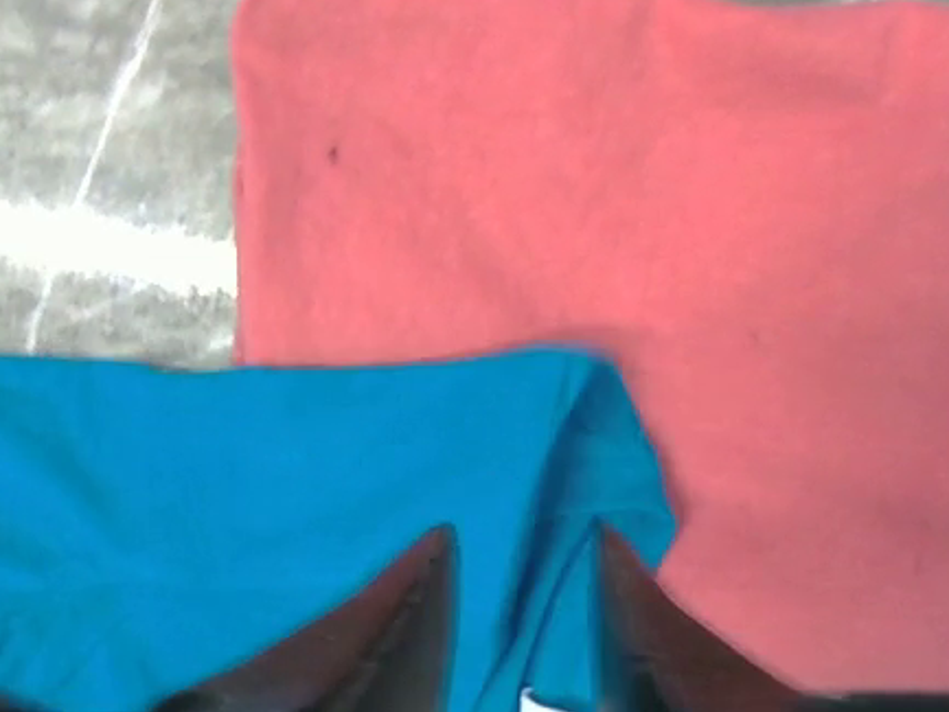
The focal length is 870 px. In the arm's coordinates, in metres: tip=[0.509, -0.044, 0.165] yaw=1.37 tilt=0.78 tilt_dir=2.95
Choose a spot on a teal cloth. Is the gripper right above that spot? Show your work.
Teal cloth: at (69, 537)
Going straight down, the gripper lands at: (539, 481)
Error right in the picture ≈ -0.160 m
Error up in the picture ≈ -0.026 m
Picture right, in the arm's axes = (cos(yaw), sin(yaw)) = (cos(1.37), sin(1.37)) = (0.199, 0.980)
Picture up, in the arm's axes = (-sin(yaw), cos(yaw)) = (-0.980, 0.199)
Move = error right × picture right + error up × picture up = -0.160 × (0.199, 0.980) + (-0.026) × (-0.980, 0.199) = (-0.006, -0.162) m
New position = tip + move = (0.509, -0.044) + (-0.006, -0.162) = (0.503, -0.206) m
Length of the move = √((-0.006)² + (-0.162)²) = 0.162 m
Lined up (within 0.02 m)? 0.162 ≥ 0.02, so no
